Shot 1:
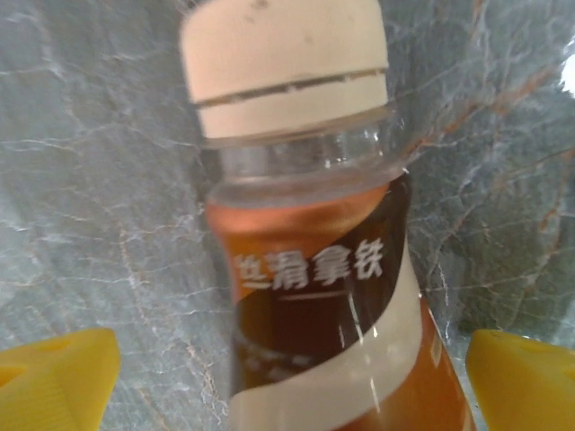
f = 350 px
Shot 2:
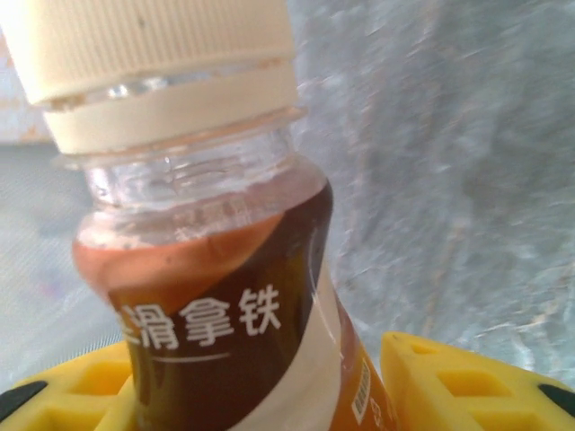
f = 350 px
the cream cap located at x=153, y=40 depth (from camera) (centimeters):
5.1
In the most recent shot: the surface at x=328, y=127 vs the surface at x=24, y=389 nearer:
surface at x=24, y=389
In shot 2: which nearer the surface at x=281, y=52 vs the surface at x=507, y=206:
surface at x=281, y=52
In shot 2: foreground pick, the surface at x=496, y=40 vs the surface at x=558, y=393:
surface at x=558, y=393
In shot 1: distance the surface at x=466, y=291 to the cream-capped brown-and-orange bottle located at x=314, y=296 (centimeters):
5.0
